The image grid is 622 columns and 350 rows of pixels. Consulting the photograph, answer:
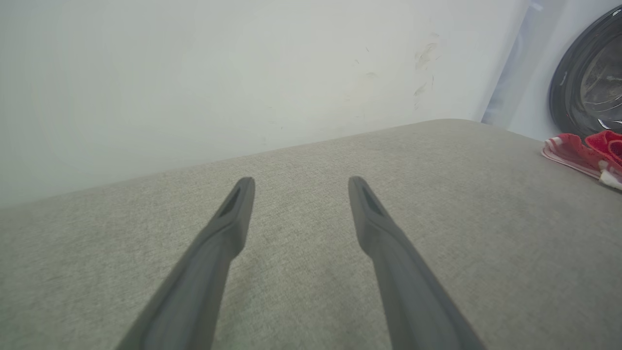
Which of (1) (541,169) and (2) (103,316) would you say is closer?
(2) (103,316)

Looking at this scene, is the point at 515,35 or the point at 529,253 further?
the point at 515,35

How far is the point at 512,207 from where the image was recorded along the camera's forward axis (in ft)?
0.725

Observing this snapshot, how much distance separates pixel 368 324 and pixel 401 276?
3.21 inches

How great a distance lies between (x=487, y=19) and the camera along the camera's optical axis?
700 mm

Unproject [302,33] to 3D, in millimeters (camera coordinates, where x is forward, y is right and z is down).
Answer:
(439, -12, -240)

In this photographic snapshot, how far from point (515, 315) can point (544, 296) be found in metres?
0.031

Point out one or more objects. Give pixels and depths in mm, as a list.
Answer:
- pale wall (194, 72): 374 mm

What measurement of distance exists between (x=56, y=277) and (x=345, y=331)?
0.172 m

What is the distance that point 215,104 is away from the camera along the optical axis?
1.349ft

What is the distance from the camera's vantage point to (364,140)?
365mm

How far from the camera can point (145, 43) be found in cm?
32.7

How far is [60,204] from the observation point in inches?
8.01

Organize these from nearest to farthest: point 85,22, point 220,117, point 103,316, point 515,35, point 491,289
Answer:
point 103,316 < point 491,289 < point 85,22 < point 220,117 < point 515,35

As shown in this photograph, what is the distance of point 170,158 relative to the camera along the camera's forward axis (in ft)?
1.338

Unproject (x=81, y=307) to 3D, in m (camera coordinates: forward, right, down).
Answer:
(0.121, -0.122, 0.077)

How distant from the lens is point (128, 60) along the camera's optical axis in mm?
325

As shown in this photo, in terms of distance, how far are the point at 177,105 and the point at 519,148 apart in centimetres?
53.9
